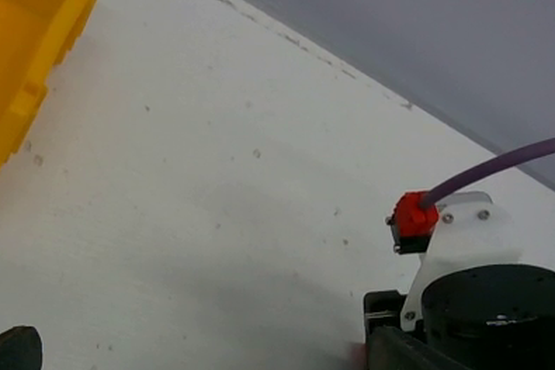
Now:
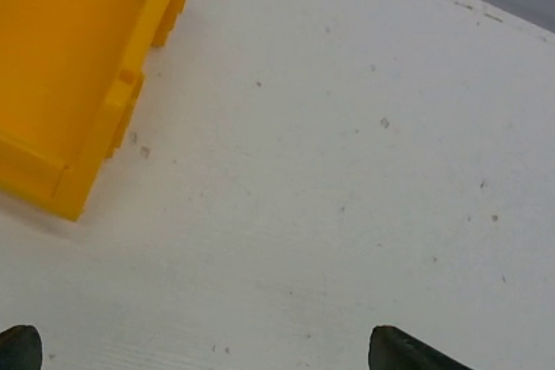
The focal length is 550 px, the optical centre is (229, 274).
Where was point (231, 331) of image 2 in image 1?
[114, 330]
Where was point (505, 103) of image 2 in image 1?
[355, 146]
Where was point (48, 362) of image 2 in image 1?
out of view
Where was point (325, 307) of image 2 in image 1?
[200, 312]
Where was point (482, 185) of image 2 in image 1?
[335, 213]
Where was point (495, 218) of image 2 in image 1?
[345, 242]
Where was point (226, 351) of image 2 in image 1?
[110, 348]
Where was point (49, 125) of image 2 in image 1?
out of view
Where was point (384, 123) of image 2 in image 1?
[256, 153]
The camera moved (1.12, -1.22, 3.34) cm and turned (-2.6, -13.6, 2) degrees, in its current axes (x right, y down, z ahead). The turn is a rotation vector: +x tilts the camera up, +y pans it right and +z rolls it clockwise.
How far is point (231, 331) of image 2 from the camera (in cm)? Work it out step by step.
Same point in image 1: (114, 330)
Lens distortion: small
Corrected for the turn = (114, 330) rotated by (2.6, 13.6, -2) degrees = (248, 306)
Shift in y = 306 - 331 = -25 px
Pixels from centre = 306 - 274 = 32 px
Depth = (focal length * move down - pixels from centre * move ahead) / shift = (550 * (-1.22) - 32 * 3.34) / (-25) = (-671 - 106.88) / (-25) = -777.88 / (-25) = 31.1 cm
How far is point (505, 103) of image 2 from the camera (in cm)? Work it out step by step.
Same point in image 1: (355, 146)
Lens distortion: small
Corrected for the turn = (355, 146) rotated by (2.6, 13.6, -2) degrees = (500, 99)
Shift in x = 500 - 505 = -5 px, too small to triangulate
Depth ≈ 44.3 cm
